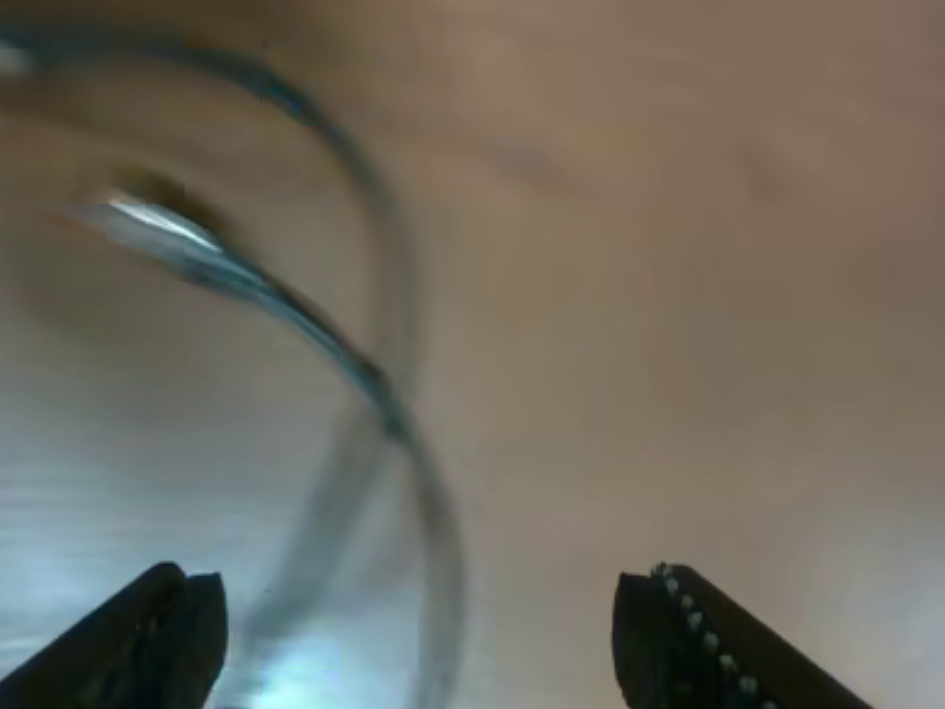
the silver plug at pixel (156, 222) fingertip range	13 centimetres
